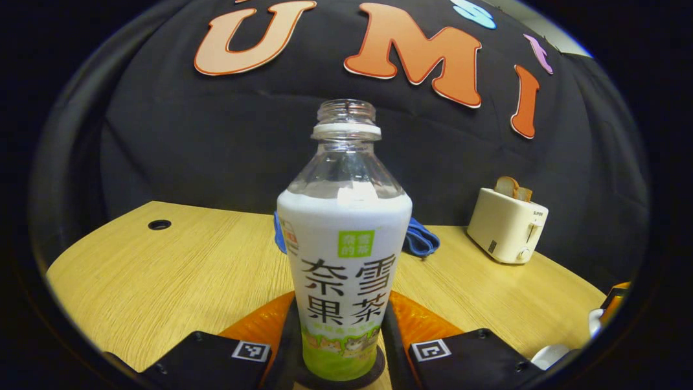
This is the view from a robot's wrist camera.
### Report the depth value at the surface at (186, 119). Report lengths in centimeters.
38 cm.

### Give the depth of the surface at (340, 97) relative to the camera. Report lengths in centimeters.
42 cm.

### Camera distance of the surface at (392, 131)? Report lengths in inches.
19 in.

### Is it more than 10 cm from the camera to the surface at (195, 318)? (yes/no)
Yes.

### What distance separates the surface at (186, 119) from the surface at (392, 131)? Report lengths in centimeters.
53 cm.

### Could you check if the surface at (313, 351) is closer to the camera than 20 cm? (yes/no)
Yes.

